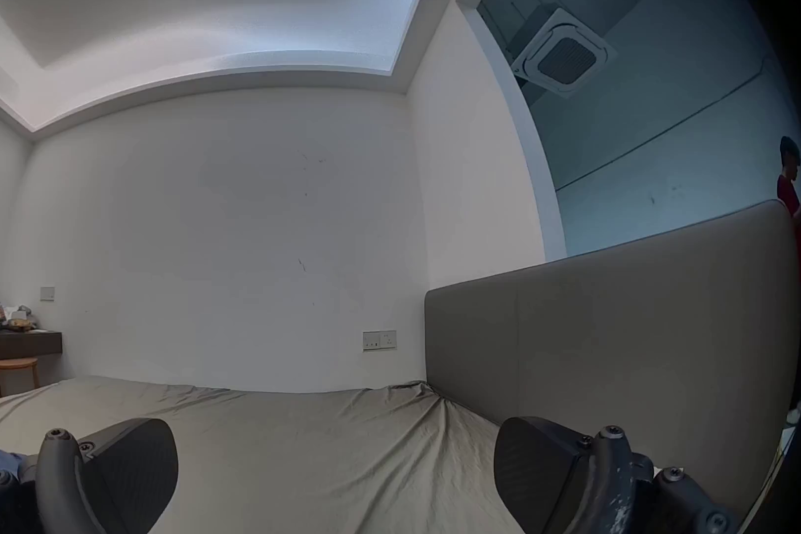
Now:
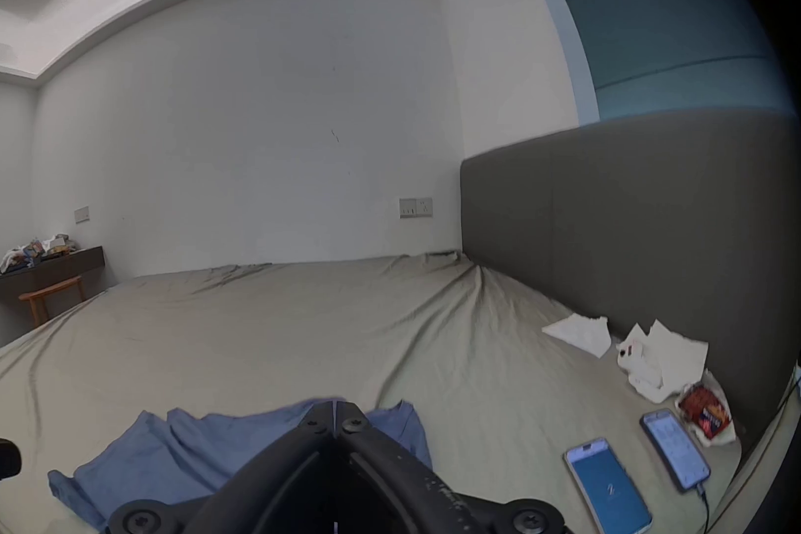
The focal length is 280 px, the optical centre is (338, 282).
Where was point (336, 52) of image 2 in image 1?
[310, 177]
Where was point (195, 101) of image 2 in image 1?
[171, 207]
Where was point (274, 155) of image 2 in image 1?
[241, 278]
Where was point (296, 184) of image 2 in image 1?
[260, 310]
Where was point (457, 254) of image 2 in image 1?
[421, 386]
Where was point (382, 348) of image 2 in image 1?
[338, 513]
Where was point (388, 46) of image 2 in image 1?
[360, 174]
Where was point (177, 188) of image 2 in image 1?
[142, 295]
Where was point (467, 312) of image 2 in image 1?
[429, 465]
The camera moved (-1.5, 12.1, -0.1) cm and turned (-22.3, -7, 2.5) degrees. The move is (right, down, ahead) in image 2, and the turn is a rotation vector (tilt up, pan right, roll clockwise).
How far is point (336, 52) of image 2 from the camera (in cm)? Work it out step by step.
Match in image 1: (310, 177)
Lens distortion: too large to triangulate
Depth by eye: about 117.4 cm
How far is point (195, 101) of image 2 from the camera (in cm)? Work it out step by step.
Match in image 1: (171, 207)
Lens distortion: too large to triangulate
Depth by eye: about 123.7 cm
